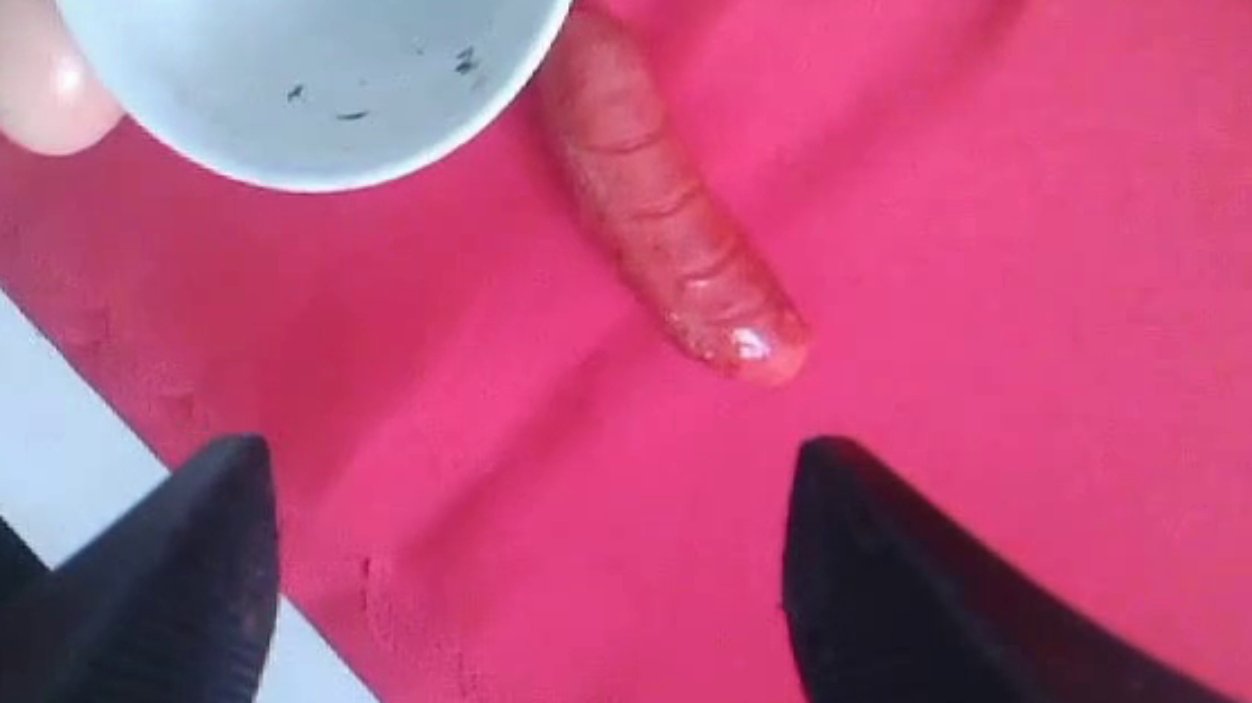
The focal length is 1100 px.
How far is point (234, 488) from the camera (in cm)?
10.2
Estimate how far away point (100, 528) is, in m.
0.34
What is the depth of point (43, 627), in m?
0.08
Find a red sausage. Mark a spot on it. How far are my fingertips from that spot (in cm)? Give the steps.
Where the fingertips would meet: at (542, 516), depth ≈ 12.0 cm
Red sausage: at (691, 261), depth ≈ 23.8 cm
Forward = object depth - fingertip depth = 23.8 - 12.0 = 11.8 cm
Right of the fingertips ≈ 3.4 cm
Down from the fingertips ≈ -2.2 cm
Distance = sqrt(forward^2 + right^2 + down^2) = sqrt(11.8^2 + 3.4^2 + (-2.2)^2) = 12.5 cm
